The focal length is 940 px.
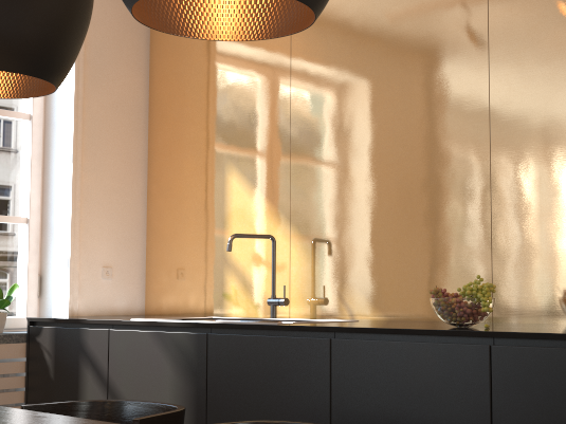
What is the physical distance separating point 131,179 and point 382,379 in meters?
2.39

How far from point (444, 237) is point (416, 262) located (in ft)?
0.57

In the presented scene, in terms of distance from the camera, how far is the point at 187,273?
4.80 metres

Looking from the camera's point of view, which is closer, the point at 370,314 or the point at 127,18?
the point at 370,314

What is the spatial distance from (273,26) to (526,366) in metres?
1.52

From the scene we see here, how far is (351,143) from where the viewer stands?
4091 millimetres

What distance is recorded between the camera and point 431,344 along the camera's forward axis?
2.89 metres

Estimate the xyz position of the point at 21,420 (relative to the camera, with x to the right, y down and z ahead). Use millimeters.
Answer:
(-663, 531, 2430)

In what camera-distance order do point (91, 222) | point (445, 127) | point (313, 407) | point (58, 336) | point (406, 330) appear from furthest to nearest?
point (91, 222) → point (58, 336) → point (445, 127) → point (313, 407) → point (406, 330)

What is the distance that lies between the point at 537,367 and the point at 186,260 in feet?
8.22

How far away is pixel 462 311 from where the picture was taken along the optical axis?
9.86ft

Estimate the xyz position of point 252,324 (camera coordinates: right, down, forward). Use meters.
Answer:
(-0.11, 0.41, 3.44)

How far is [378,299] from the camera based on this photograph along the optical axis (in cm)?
393

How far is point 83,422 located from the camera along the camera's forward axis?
2.38 metres

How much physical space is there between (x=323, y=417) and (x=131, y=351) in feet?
3.54

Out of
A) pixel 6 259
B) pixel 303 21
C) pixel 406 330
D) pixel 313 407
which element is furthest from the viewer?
pixel 6 259

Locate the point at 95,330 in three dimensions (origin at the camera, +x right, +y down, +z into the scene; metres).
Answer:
(-0.81, 0.51, 4.11)

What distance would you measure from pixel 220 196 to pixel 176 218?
0.35m

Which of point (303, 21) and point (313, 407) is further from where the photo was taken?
point (313, 407)

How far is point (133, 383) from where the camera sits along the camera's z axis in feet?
12.8

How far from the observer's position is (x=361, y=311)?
3.99 m

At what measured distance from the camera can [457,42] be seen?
12.3 ft
